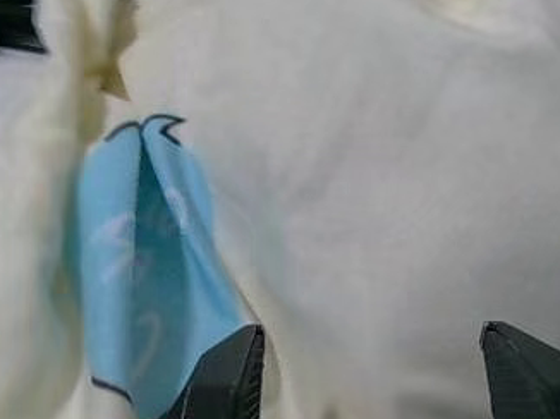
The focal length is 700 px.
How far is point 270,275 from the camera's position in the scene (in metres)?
0.154

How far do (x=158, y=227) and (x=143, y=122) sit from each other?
3.0 cm

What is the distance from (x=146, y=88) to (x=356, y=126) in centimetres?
6.3

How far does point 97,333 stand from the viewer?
0.153m

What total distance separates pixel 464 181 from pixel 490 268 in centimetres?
2.0

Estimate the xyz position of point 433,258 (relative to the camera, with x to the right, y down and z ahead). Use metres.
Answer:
(0.032, 0.010, 0.143)

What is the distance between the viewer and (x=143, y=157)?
16.7 centimetres

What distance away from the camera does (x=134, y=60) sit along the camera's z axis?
201 millimetres

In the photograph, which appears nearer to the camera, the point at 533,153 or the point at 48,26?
the point at 533,153

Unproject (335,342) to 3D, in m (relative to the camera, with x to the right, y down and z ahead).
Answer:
(0.012, 0.028, 0.145)

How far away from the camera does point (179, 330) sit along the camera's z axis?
0.509 ft

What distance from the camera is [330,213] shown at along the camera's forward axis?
0.153 metres

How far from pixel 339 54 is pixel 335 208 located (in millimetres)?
39

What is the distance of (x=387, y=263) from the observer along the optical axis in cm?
14.5

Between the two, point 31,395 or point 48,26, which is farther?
point 48,26

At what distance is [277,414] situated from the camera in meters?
0.144

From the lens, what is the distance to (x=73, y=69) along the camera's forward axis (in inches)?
7.68

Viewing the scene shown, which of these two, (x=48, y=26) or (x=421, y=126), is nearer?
(x=421, y=126)

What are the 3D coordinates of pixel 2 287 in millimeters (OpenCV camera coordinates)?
(-63, 18, 160)

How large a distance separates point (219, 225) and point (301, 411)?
0.046 metres

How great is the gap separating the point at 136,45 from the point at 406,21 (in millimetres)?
81
